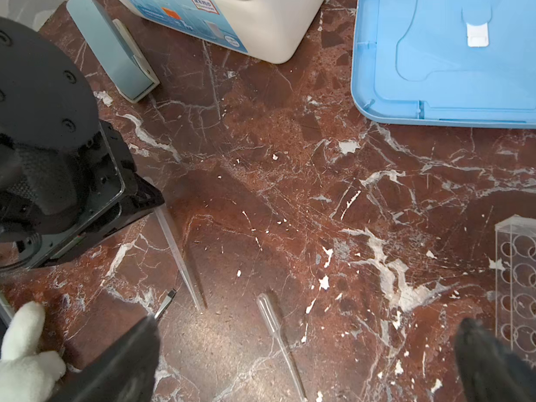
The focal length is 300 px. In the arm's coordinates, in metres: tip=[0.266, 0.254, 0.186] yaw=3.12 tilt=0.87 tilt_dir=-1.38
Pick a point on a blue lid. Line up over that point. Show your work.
Blue lid: pixel (498, 32)
Going straight down, the gripper lands at: (349, 303)
Error right in the picture ≈ 0.165 m
Error up in the picture ≈ 0.235 m
Picture right, in the arm's axes = (cos(yaw), sin(yaw)) = (cos(3.12), sin(3.12)) = (-1.000, 0.022)
Picture up, in the arm's axes = (-sin(yaw), cos(yaw)) = (-0.022, -1.000)
Move = error right × picture right + error up × picture up = 0.165 × (-1.000, 0.022) + 0.235 × (-0.022, -1.000) = (-0.170, -0.231) m
Target = tip + move = (0.266, 0.254) + (-0.170, -0.231) = (0.096, 0.023) m
Length of the move = √((-0.170)² + (-0.231)²) = 0.287 m
Lined up already (within 0.02 m)? 0.287 ≥ 0.02, so no
